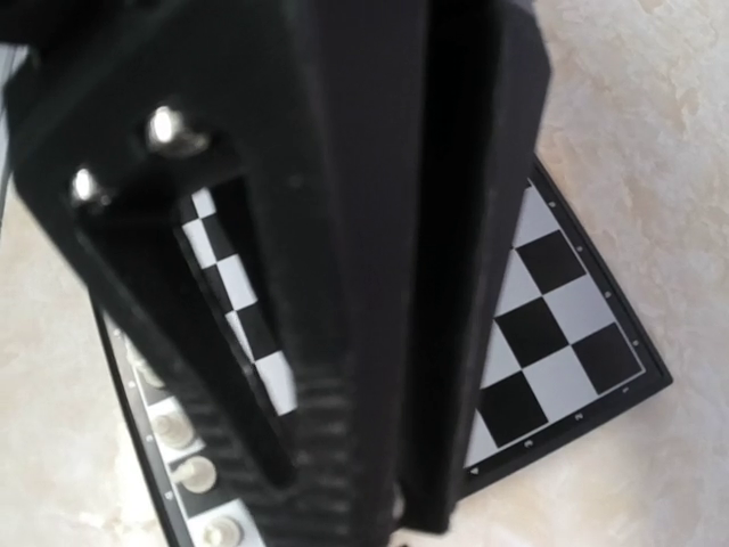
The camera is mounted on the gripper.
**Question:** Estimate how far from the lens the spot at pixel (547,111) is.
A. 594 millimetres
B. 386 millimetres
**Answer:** B

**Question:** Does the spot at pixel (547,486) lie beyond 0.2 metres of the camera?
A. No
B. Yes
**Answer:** B

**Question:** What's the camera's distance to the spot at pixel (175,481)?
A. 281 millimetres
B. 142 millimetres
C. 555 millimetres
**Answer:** A

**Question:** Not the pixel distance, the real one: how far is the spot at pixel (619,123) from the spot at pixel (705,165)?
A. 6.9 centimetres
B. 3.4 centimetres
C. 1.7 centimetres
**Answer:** A

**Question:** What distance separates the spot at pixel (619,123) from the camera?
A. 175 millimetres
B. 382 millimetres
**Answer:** B

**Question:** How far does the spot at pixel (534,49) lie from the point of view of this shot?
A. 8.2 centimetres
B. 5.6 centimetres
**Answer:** A

